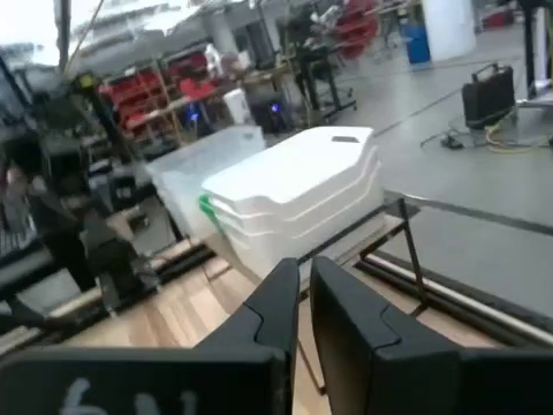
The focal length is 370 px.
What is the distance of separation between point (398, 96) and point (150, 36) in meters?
2.96

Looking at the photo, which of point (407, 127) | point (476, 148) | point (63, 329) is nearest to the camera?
point (63, 329)

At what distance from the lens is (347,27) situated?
461.7cm

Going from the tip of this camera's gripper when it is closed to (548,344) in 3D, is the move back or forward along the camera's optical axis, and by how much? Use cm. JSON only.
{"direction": "forward", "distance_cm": 31.3}

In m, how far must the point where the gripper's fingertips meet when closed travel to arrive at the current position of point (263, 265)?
0.32

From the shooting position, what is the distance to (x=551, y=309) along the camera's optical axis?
1531mm

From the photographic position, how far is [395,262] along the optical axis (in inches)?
25.46

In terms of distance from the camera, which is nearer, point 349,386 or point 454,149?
point 349,386

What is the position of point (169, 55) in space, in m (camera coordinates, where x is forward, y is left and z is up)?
(3.869, 1.113, 1.577)

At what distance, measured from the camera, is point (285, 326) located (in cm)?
6.5

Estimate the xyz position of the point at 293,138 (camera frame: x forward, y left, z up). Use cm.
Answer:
(52.9, -2.3, 9.6)

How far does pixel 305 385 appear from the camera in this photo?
0.49 meters

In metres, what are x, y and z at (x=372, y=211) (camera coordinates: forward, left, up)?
(0.460, -0.117, -0.005)

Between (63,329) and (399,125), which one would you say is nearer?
(63,329)

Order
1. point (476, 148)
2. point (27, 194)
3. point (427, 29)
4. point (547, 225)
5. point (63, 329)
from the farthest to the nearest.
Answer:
point (427, 29), point (476, 148), point (547, 225), point (63, 329), point (27, 194)

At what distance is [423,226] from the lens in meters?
2.35

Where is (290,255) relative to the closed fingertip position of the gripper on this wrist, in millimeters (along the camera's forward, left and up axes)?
(304, -8, -33)

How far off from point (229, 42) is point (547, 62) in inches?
117.80

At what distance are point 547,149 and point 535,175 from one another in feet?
1.36

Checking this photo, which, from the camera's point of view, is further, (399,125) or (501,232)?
(399,125)

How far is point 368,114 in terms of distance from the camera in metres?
4.46

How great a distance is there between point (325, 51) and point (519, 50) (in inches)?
82.61

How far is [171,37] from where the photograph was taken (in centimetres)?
385.5

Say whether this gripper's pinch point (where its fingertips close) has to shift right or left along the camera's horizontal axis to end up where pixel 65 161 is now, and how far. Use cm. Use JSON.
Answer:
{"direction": "left", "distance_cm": 31.4}

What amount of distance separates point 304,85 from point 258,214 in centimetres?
441.1

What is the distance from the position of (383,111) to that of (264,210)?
4294mm

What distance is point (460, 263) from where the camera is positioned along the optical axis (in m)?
1.95
